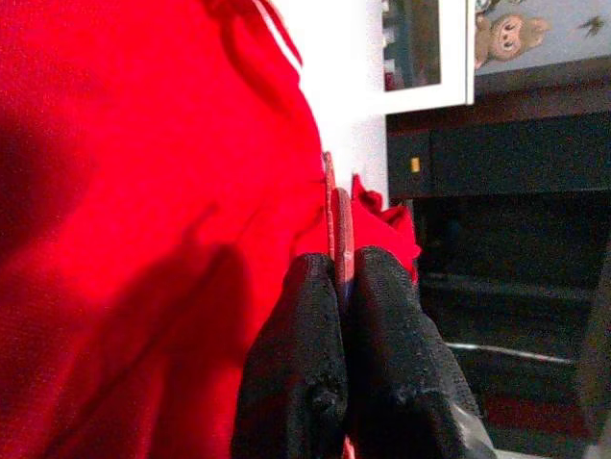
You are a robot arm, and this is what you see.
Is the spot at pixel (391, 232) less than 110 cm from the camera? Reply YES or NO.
YES
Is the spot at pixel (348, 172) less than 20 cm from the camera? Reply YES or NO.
NO
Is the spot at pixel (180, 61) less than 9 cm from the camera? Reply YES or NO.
NO
